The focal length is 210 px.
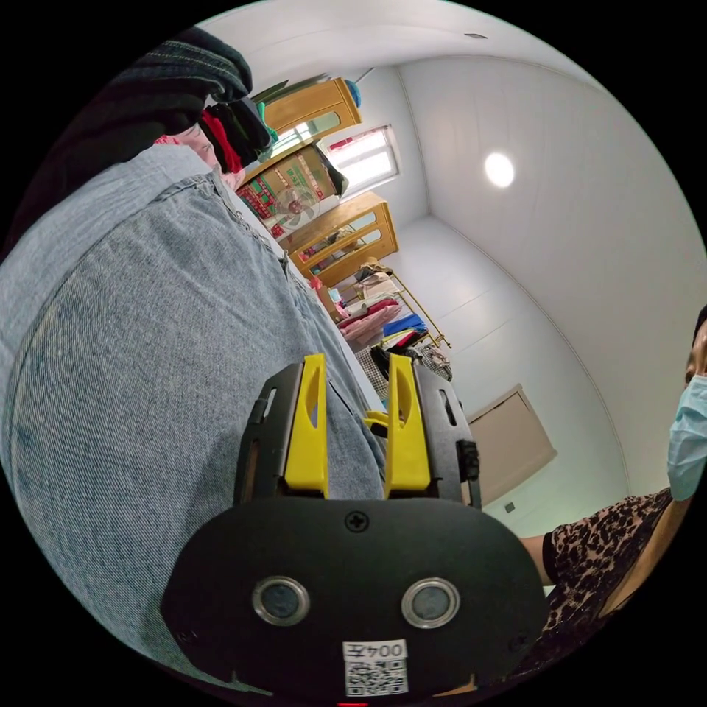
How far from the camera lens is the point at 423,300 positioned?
2.873 metres

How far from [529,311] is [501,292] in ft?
1.664

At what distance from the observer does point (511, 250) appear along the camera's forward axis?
2.278 metres

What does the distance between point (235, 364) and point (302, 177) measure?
2.538 m

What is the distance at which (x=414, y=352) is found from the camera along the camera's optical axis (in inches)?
82.52

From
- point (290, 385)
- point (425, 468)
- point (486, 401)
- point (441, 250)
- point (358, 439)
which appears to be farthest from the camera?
point (441, 250)

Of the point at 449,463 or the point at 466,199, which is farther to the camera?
the point at 466,199

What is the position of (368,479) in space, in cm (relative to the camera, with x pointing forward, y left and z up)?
(29.5, -1.8, -18.7)

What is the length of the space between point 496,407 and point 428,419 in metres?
2.648

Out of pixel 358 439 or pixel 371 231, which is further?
pixel 371 231

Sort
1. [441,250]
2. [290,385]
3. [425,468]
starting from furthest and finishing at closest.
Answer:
[441,250]
[290,385]
[425,468]

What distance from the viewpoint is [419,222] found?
11.443 ft

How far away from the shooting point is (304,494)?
63 mm

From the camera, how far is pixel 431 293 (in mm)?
2872

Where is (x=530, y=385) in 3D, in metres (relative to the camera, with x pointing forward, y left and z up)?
(2.038, -2.155, -0.312)

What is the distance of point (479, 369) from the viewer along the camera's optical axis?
2.317m

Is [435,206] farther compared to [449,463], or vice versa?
[435,206]

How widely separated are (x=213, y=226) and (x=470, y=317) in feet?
9.704

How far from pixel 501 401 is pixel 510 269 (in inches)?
81.07

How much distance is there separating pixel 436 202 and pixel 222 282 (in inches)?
170.84

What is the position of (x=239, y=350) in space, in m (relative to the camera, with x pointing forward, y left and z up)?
(0.229, 0.141, 0.011)

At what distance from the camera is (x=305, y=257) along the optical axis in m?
2.938

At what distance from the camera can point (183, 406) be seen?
0.417 feet
